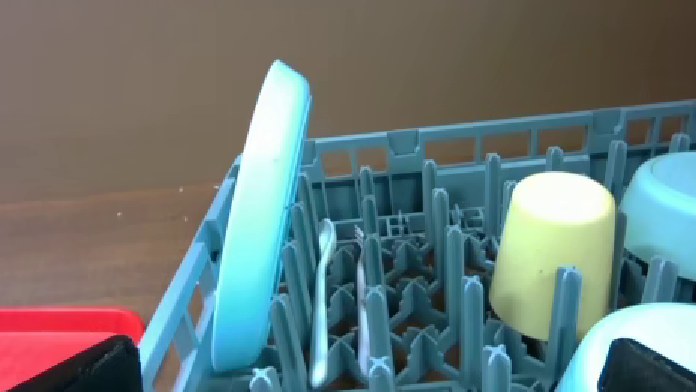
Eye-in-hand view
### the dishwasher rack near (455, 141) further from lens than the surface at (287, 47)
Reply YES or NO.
NO

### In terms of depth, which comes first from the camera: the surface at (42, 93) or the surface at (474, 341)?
the surface at (474, 341)

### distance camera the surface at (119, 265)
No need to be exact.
50 cm

